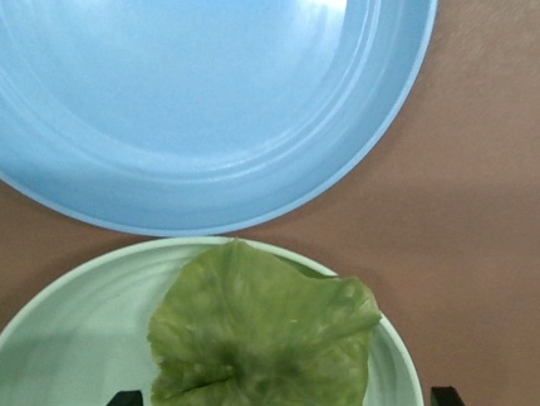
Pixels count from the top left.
Quick one: depth of the point at (459, 356) in inches?
9.4 in
dist the lettuce seen at (258, 356) to the point at (209, 96) in inches?
4.2 in
What depth does the camera see the point at (84, 314) at in inches?
8.8 in
Let me know the depth of the point at (123, 113). Measure in inches.
8.2 in
How much depth separates the lettuce seen at (258, 356) from the point at (82, 69) in inches?
1.1 in
In terms of distance to the camera, which is greater: the pale green plate seen at (43, 329) or the point at (349, 381)?
the pale green plate seen at (43, 329)
How far away from the viewer does the point at (209, 96) sit in inches?
8.2 in
Does the gap between the lens and the point at (163, 155) exceed 5.6 in? Reply YES or NO.
YES
